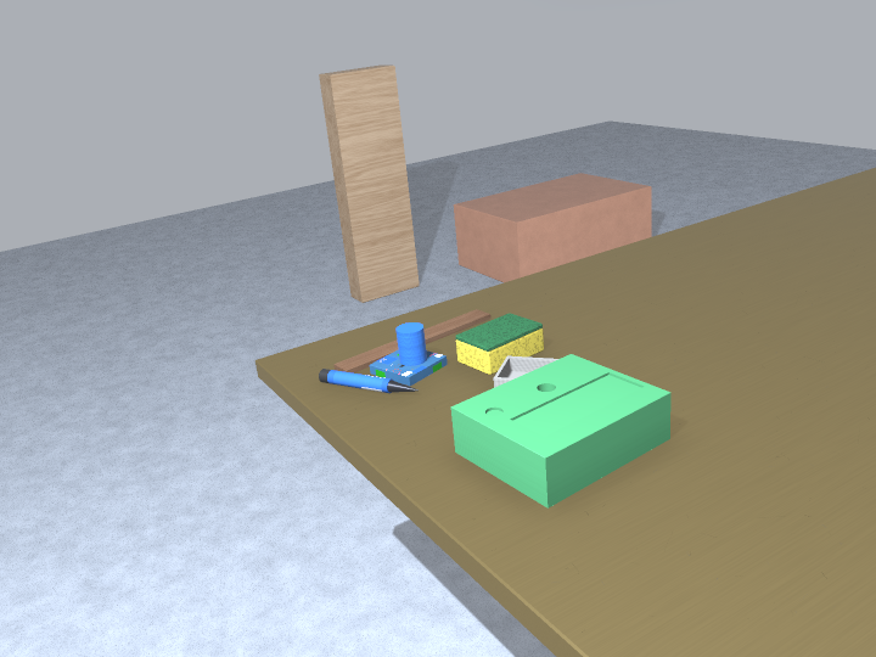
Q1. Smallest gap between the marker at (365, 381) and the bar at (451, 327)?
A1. 1.5 cm.

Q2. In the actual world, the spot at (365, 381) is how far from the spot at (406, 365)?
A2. 6.6 cm.

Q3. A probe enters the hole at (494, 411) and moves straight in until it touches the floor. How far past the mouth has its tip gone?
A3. 0.3 cm.

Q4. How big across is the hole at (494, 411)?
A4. 1.9 cm.

